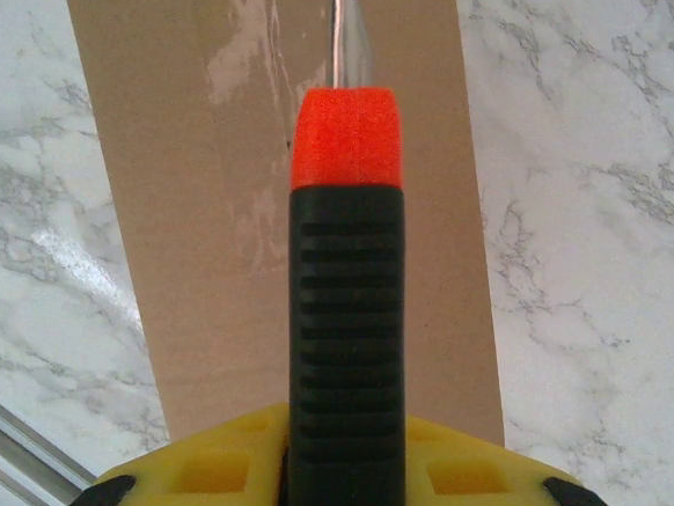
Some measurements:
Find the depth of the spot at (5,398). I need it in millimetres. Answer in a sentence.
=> The spot at (5,398) has a depth from the camera of 346 millimetres.
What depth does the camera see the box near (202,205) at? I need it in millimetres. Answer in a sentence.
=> From the viewpoint of this photo, the box near (202,205) is 165 millimetres away.
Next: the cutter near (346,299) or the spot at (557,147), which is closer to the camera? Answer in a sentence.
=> From the camera's viewpoint, the closer of the cutter near (346,299) and the spot at (557,147) is the cutter near (346,299).
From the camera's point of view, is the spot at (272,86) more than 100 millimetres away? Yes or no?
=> Yes
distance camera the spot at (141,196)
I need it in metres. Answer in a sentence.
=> The camera is separated from the spot at (141,196) by 0.167 metres.
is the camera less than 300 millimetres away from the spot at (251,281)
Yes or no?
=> Yes
